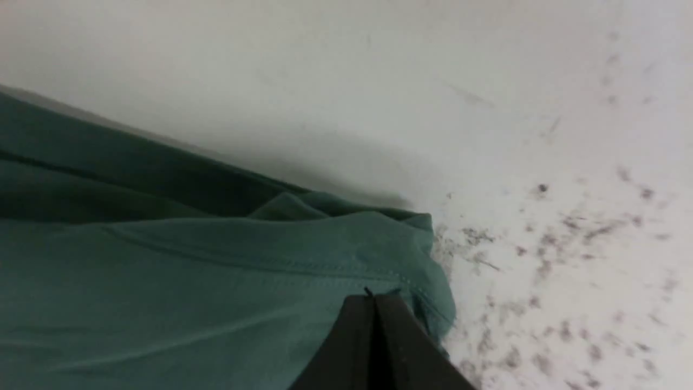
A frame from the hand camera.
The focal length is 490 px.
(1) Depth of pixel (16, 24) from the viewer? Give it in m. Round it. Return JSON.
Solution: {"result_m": 0.22}
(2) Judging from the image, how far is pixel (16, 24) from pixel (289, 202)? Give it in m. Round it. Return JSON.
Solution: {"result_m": 0.15}
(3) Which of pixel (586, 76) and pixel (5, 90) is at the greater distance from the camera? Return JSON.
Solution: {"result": "pixel (5, 90)"}
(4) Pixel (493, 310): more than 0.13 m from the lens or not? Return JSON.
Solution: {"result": true}
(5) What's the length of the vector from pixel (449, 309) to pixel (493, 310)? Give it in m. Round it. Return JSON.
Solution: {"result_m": 0.02}
